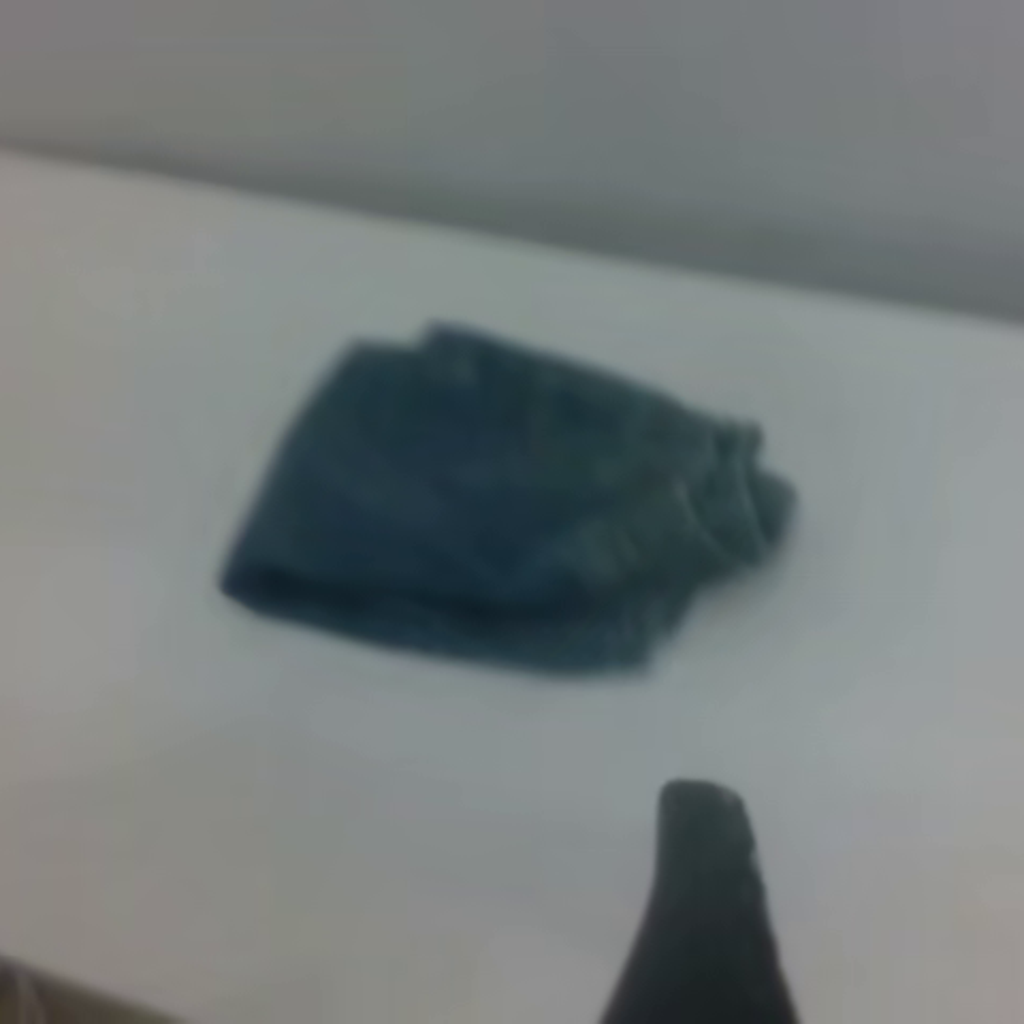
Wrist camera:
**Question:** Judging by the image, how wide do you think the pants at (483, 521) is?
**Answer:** The physical width of the pants at (483, 521) comes out to 25.5 cm.

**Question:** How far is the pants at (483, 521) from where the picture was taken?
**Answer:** The pants at (483, 521) sits 70.1 cm from the camera.

